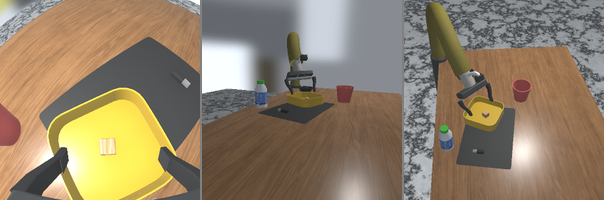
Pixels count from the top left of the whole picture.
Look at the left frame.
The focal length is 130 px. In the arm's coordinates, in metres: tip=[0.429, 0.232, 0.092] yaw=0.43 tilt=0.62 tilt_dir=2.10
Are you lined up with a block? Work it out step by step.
Block: pixel (107, 146)
Where the gripper would land if lowered vertically: (114, 156)
Offset right in the image ≈ -0.008 m
Offset up in the image ≈ 0.013 m
Image right, in the arm's axes = (cos(yaw), sin(yaw)) = (cos(0.43), sin(0.43)) = (0.909, 0.417)
Image up, in the arm's axes = (-sin(yaw), cos(yaw)) = (-0.417, 0.909)
Move = offset right × image right + offset up × image up = -0.008 × (0.909, 0.417) + 0.013 × (-0.417, 0.909) = (-0.013, 0.008) m
Goal = tip + move = (0.429, 0.232) + (-0.013, 0.008) = (0.416, 0.240) m
Length of the move = √((-0.013)² + 0.008²) = 0.015 m
Lined up (within 0.02 m)? 0.015 < 0.02, so yes
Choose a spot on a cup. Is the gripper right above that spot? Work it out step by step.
Cup: pixel (1, 126)
Where the gripper would land if lowered vertically: (114, 156)
Offset right in the image ≈ -0.168 m
Offset up in the image ≈ 0.029 m
Image right, in the arm's axes = (cos(yaw), sin(yaw)) = (cos(0.43), sin(0.43)) = (0.909, 0.417)
Image up, in the arm's axes = (-sin(yaw), cos(yaw)) = (-0.417, 0.909)
Move = offset right × image right + offset up × image up = -0.168 × (0.909, 0.417) + 0.029 × (-0.417, 0.909) = (-0.165, -0.044) m
Goal = tip + move = (0.429, 0.232) + (-0.165, -0.044) = (0.264, 0.188) m
Length of the move = √((-0.165)² + (-0.044)²) = 0.171 m
Lined up (within 0.02 m)? 0.171 ≥ 0.02, so no
